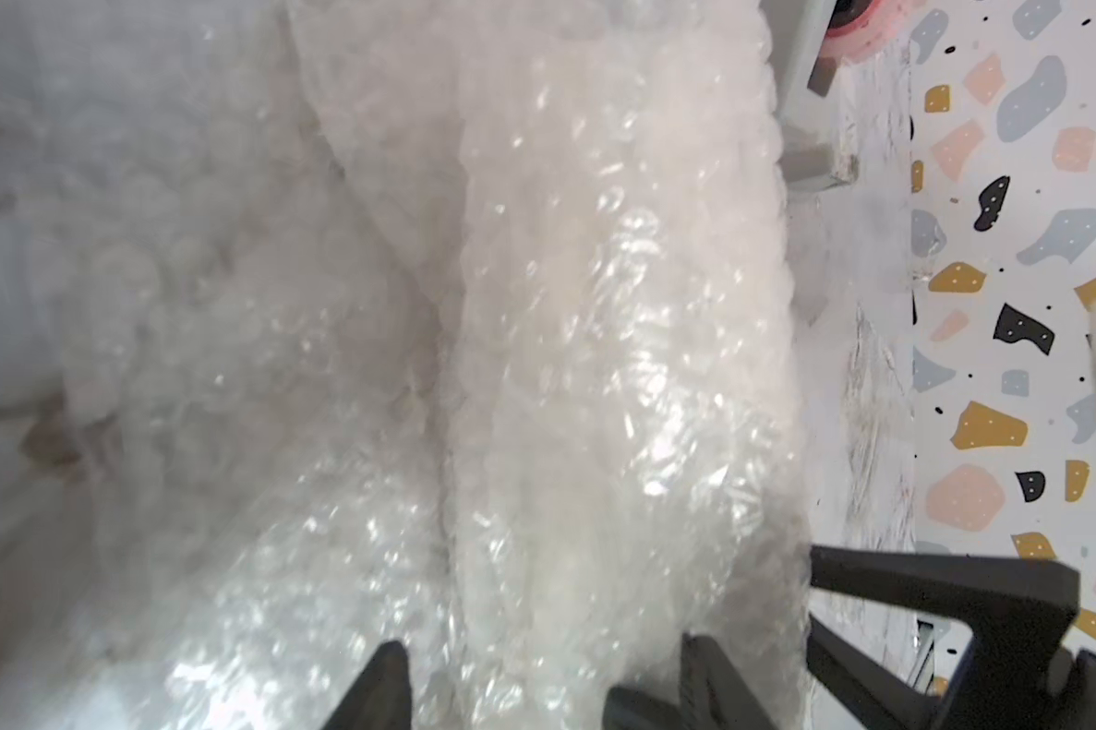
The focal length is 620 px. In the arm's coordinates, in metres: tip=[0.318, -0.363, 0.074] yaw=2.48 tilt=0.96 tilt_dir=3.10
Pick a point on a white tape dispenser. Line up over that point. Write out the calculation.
White tape dispenser: at (810, 12)
Spot straight below the gripper: (357, 564)
Gap right in the picture ≈ 0.155 m
Gap up in the picture ≈ 0.152 m
Picture right, in the arm's axes = (cos(yaw), sin(yaw)) = (cos(2.48), sin(2.48)) = (-0.789, 0.614)
Picture up, in the arm's axes = (-sin(yaw), cos(yaw)) = (-0.614, -0.789)
Move = gap right * picture right + gap up * picture up = 0.155 * (-0.789, 0.614) + 0.152 * (-0.614, -0.789) = (-0.216, -0.025) m
Target = tip + move = (0.318, -0.363) + (-0.216, -0.025) = (0.102, -0.388) m
Length of the move = sqrt((-0.216)^2 + (-0.025)^2) = 0.217 m
Already lined up (within 0.02 m)? 0.217 >= 0.02, so no
